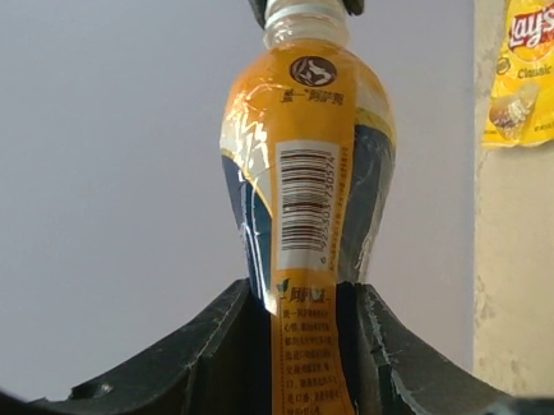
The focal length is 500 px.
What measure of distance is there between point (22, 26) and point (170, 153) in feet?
0.82

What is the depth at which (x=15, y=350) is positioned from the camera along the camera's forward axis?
24.62 inches

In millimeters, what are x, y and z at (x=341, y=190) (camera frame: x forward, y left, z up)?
(136, -18, 5)

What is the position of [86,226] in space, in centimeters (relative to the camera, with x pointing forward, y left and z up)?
(66.3, 24.1, -2.5)

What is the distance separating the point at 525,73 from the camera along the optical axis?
620 mm

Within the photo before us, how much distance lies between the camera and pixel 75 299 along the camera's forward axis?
64.7 centimetres

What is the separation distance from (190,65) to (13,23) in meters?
0.23

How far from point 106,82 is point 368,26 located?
0.42m

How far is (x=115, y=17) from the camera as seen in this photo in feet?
2.35

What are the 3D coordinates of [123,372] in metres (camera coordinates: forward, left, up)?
(0.084, 0.025, -0.027)

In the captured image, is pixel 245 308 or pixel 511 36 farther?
pixel 511 36

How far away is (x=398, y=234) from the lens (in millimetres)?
745

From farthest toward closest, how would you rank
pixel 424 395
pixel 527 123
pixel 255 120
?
pixel 527 123 → pixel 255 120 → pixel 424 395

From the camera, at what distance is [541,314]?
556 mm

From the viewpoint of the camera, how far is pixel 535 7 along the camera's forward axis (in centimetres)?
58.2

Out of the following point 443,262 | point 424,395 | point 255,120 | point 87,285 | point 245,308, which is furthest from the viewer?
point 443,262

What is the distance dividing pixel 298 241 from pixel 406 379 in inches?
2.23

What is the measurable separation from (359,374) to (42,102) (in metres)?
0.69

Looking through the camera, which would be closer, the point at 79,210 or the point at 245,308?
the point at 245,308

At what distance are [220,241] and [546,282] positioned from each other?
0.42 m

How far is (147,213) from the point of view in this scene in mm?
681

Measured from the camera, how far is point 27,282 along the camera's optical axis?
2.097 feet
